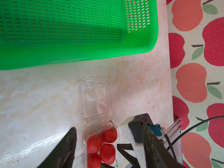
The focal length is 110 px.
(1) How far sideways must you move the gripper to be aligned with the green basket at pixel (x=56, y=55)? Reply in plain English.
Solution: To line the gripper up with the green basket at pixel (x=56, y=55), it needs to move 2.6 inches to the left.
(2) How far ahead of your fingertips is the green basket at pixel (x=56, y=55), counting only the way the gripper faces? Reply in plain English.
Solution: The forward offset of the green basket at pixel (x=56, y=55) from the gripper's fingertips along the approach axis is 2.5 inches.
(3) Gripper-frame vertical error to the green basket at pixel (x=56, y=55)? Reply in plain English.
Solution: In the gripper frame, the vertical correction needed to align with the green basket at pixel (x=56, y=55) is 1.8 inches up.
